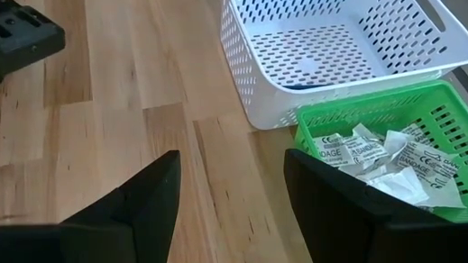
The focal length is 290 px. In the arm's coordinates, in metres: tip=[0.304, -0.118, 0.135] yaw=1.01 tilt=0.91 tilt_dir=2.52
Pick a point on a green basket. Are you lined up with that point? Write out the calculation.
Green basket: pixel (426, 104)
Going straight down, the gripper lands at: (206, 226)
Offset right in the picture ≈ 0.202 m
Offset up in the picture ≈ 0.105 m
Picture right, in the arm's axes = (cos(yaw), sin(yaw)) = (cos(1.01), sin(1.01)) = (0.532, 0.847)
Picture up, in the arm's axes = (-sin(yaw), cos(yaw)) = (-0.847, 0.532)
Move = offset right × picture right + offset up × picture up = 0.202 × (0.532, 0.847) + 0.105 × (-0.847, 0.532) = (0.019, 0.227) m
New position = tip + move = (0.304, -0.118) + (0.019, 0.227) = (0.323, 0.109) m
Length of the move = √(0.019² + 0.227²) = 0.228 m
Lined up (within 0.02 m)? 0.228 ≥ 0.02, so no
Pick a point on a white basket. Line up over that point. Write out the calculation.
White basket: pixel (328, 25)
Going straight down, the gripper lands at: (206, 226)
Offset right in the picture ≈ 0.146 m
Offset up in the picture ≈ 0.232 m
Picture right, in the arm's axes = (cos(yaw), sin(yaw)) = (cos(1.01), sin(1.01)) = (0.532, 0.847)
Picture up, in the arm's axes = (-sin(yaw), cos(yaw)) = (-0.847, 0.532)
Move = offset right × picture right + offset up × picture up = 0.146 × (0.532, 0.847) + 0.232 × (-0.847, 0.532) = (-0.119, 0.247) m
New position = tip + move = (0.304, -0.118) + (-0.119, 0.247) = (0.185, 0.129) m
Length of the move = √((-0.119)² + 0.247²) = 0.274 m
Already lined up (within 0.02 m)? 0.274 ≥ 0.02, so no
